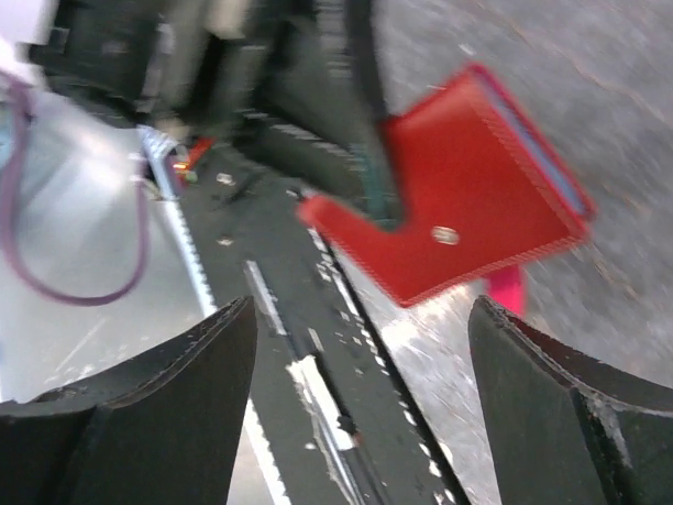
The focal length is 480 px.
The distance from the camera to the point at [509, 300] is 0.21 m.
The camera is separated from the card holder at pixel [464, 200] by 0.18 m.
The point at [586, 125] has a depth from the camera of 0.27 m.
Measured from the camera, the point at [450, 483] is 0.28 m away.
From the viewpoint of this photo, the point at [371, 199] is 0.20 m away.
